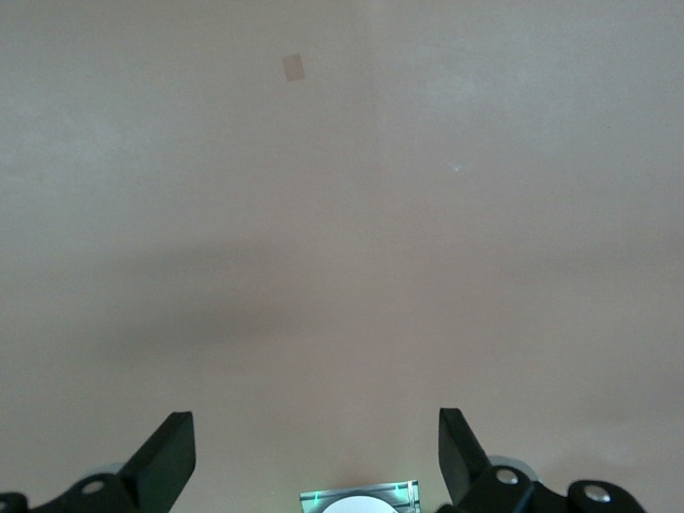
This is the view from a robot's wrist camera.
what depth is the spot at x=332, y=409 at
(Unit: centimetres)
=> It's 64.4 centimetres away.
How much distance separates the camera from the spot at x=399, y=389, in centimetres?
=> Approximately 63.7 centimetres.
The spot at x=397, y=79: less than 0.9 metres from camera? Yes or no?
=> Yes
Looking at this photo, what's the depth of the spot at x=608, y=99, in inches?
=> Its depth is about 21.0 inches.
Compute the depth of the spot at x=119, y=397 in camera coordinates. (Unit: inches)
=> It's roughly 24.8 inches from the lens.
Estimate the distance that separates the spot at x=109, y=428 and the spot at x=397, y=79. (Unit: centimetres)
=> roughly 66.8 centimetres
